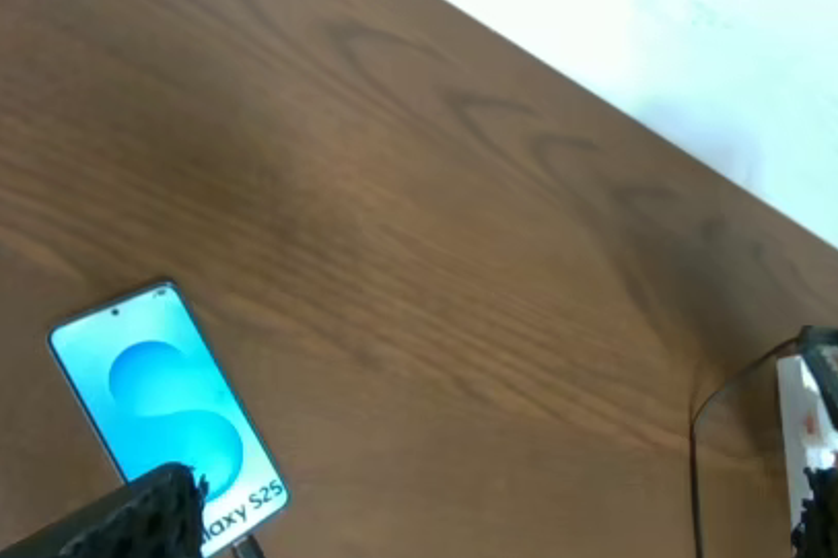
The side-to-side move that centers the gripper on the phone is 0.18 metres to the left.
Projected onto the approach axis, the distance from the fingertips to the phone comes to 0.22 metres.
